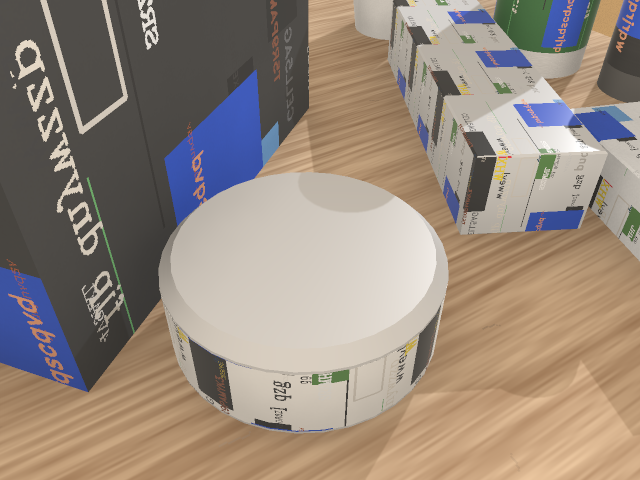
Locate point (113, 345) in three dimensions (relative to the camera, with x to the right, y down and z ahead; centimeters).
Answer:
(-6.4, 3.2, 18.1)

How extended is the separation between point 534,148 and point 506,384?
87 mm

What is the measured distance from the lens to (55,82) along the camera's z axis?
0.439 feet

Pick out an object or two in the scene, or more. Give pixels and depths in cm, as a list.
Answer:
- can (303,300): 15.6 cm

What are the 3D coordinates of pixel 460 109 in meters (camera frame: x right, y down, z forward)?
(0.056, -0.052, 0.234)

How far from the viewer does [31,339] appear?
0.165 m

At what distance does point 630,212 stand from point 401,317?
12.2cm

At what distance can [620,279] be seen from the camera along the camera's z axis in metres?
0.213

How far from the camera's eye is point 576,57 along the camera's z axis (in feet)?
1.105

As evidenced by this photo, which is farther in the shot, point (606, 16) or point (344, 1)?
point (606, 16)

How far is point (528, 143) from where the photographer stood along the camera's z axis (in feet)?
0.704

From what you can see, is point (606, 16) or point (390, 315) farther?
point (606, 16)

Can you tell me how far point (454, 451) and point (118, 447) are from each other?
0.302 ft

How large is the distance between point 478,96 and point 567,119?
0.036m

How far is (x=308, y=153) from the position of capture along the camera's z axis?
0.907ft

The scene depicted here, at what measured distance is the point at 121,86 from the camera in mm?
157

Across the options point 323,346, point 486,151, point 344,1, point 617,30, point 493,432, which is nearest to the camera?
point 323,346

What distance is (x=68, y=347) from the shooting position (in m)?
0.161
